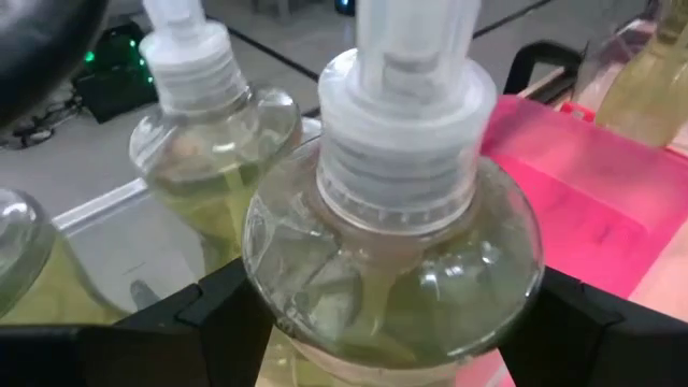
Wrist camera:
- gripper tip distance to the bottle at 395,267: 45 mm.
- Image up/down needed from the gripper axis for the cap at 410,96: Up.
